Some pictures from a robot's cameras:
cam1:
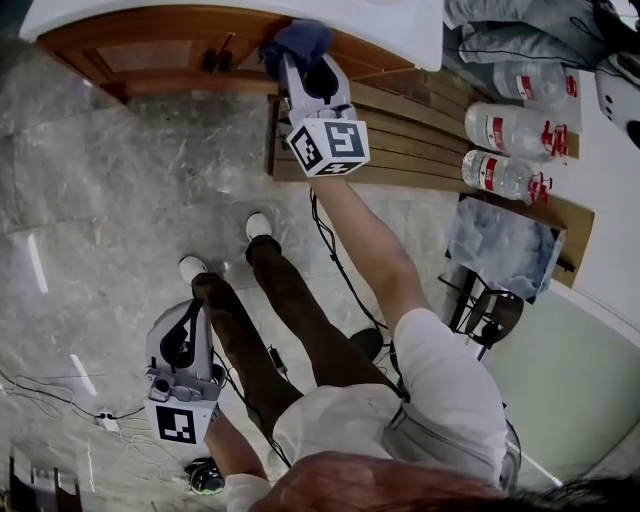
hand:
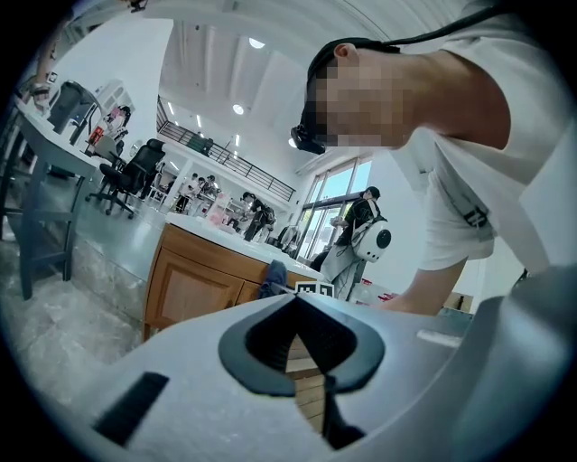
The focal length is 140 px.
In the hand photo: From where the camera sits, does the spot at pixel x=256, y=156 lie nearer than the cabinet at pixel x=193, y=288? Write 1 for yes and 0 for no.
0

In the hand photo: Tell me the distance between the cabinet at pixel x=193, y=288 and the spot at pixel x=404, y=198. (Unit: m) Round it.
approx. 3.2 meters

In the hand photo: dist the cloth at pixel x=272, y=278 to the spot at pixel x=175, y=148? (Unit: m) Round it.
approx. 7.5 meters

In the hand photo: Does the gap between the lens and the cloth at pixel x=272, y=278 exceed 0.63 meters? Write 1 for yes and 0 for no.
0

